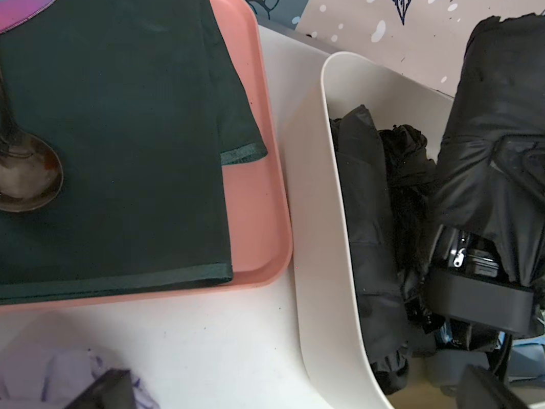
> Is the perpendicular distance from the dark green cloth at <123, 84> to the gripper's pointing axis greater than 2 inches? (yes/no)
Yes.
> The dark green cloth at <123, 84> stays put; if you carried the pink tray at <259, 226> there, would you move it right or left across the image?
Left.
> The spoon at <14, 164> doesn't move. Which way, right or left, does the dark green cloth at <123, 84> need to travel in the image to reach it?
Left.
> Judging by the image, which way, down or up, should the pink tray at <259, 226> go to reach the dark green cloth at <123, 84>?
Up.
> When the pink tray at <259, 226> is moved to the spoon at <14, 164>, is the motion up or down in the image?
Up.
